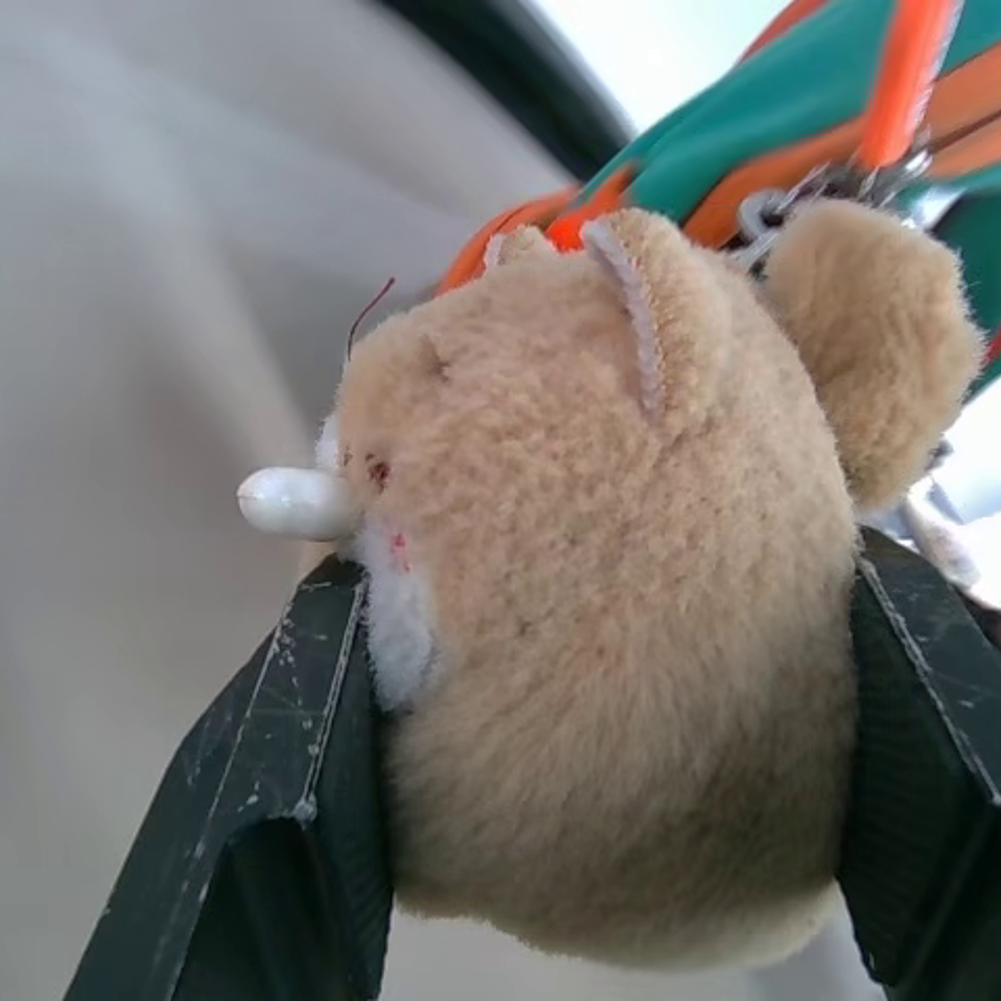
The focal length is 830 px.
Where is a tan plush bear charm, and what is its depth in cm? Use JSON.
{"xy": [643, 607], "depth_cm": 7.0}
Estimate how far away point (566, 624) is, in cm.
7.1
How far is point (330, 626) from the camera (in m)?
0.073
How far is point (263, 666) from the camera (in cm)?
7.0
